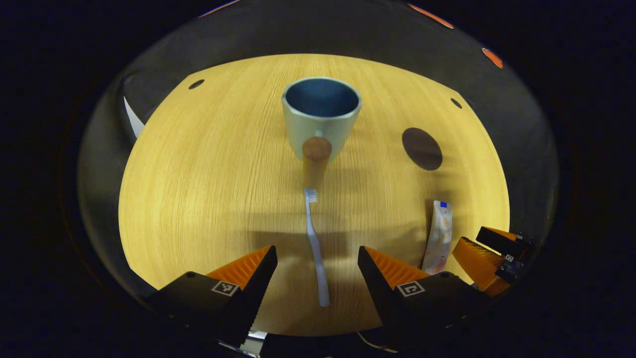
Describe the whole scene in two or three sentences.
A wooden table is seen through a wide, rounded view with dark edges. A pale cup with a dark blue inside, a toothbrush and a small tube are on the table. Black and orange gripper fingers reach in from the bottom.
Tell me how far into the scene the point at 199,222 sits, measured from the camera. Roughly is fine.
about 167 mm
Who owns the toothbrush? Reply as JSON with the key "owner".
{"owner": "can't tell from the photo"}
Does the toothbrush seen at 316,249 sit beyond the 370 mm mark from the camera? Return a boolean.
false
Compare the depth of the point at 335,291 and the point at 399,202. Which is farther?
the point at 399,202
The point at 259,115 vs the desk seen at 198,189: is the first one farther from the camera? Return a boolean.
true
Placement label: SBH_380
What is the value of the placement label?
The placement label is SBH_380.
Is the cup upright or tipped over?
Upright
